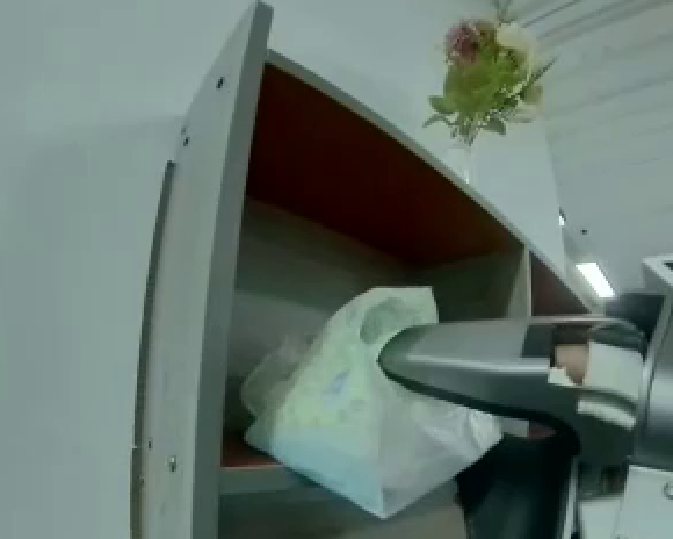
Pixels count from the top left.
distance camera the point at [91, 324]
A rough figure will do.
21 cm.

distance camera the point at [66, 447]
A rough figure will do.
17 cm.

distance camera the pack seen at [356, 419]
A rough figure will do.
13 cm.

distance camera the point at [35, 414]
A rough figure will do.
17 cm.

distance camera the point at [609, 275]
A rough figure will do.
408 cm.

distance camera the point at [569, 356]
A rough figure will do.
13 cm.

